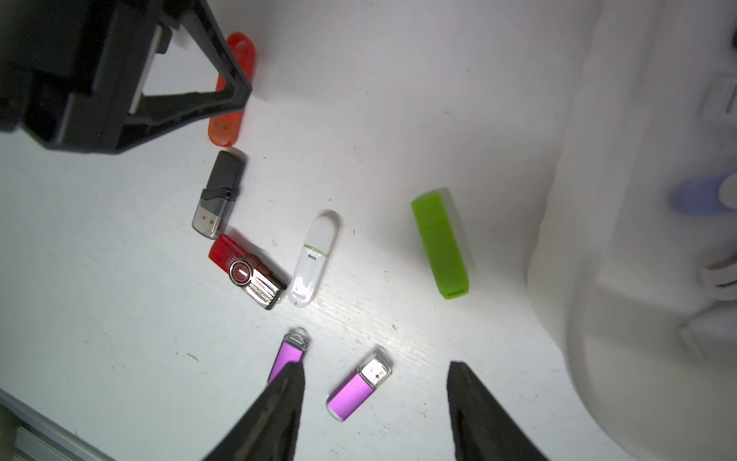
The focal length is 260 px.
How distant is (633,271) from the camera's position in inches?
5.59

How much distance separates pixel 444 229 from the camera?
0.15 metres

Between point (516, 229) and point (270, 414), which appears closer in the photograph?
point (270, 414)

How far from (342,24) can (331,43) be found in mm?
12

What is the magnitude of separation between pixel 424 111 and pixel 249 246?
0.448 ft

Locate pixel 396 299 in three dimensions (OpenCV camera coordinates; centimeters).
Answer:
(1.8, 4.1, 16.4)

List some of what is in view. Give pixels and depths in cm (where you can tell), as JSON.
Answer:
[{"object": "blurred blue flash drive", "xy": [698, 196]}, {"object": "red swivel flash drive", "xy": [243, 267], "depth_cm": 16.5}]

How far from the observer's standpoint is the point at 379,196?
0.519 feet

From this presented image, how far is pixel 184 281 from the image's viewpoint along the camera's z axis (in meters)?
0.18

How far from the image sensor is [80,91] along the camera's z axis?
8.0 cm

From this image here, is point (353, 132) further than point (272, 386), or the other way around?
point (353, 132)

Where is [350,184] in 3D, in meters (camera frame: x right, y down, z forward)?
(-0.010, -0.026, 0.160)

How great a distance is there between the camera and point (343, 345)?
0.17 m

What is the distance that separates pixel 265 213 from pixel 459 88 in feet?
0.45

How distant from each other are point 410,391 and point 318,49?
0.21 metres

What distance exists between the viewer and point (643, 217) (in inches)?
5.44

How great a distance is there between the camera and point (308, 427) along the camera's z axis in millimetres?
184
